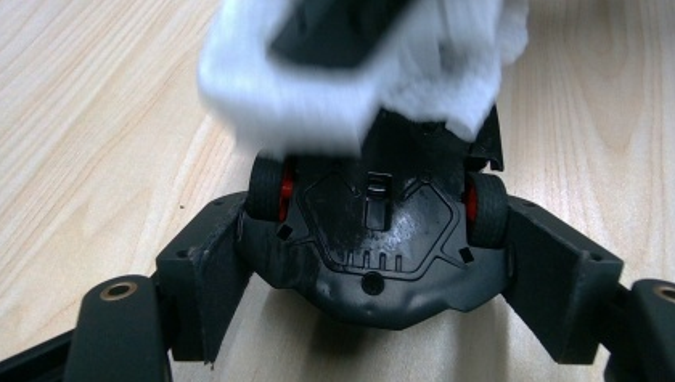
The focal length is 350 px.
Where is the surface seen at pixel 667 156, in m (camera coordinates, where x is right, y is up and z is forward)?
(0.116, 0.012, 0.122)

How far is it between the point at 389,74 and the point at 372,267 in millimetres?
42

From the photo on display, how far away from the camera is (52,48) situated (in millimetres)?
185

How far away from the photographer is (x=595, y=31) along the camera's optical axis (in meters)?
0.154

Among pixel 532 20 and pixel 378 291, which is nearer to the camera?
pixel 378 291

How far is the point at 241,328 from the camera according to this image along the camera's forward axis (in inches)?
4.23

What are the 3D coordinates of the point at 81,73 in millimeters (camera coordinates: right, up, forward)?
(-128, 59, 173)

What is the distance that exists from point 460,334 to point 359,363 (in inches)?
1.20

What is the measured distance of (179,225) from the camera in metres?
0.127

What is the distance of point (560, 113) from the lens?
0.135 m

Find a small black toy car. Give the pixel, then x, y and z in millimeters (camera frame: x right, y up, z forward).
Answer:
(375, 264), at (8, -15, 73)

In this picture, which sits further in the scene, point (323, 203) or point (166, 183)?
point (166, 183)

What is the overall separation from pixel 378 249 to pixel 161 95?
0.136 metres

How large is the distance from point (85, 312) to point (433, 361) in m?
0.085

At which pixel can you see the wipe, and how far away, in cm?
(319, 103), 7.3 cm

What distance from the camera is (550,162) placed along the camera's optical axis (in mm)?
125

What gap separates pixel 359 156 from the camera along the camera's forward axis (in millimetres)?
84

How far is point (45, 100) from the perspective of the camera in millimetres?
166

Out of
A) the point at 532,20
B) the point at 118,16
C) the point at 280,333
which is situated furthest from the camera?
the point at 118,16
